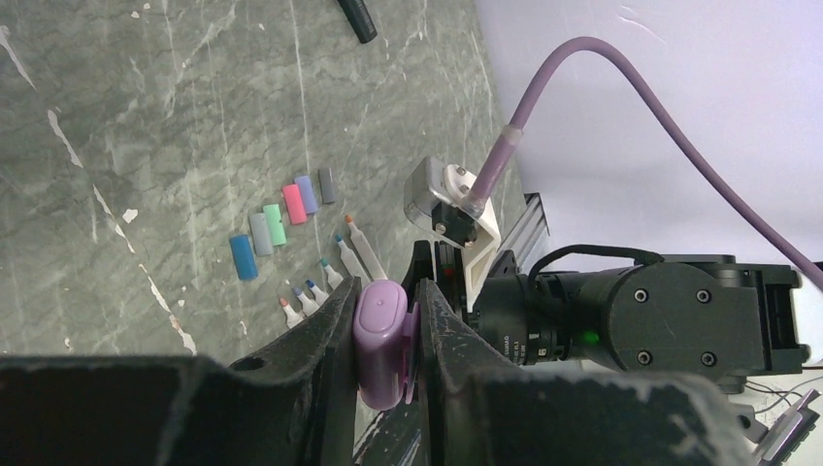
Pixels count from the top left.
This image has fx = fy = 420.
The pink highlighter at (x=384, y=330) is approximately 1.6 cm in width.
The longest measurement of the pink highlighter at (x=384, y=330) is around 3.7 cm.
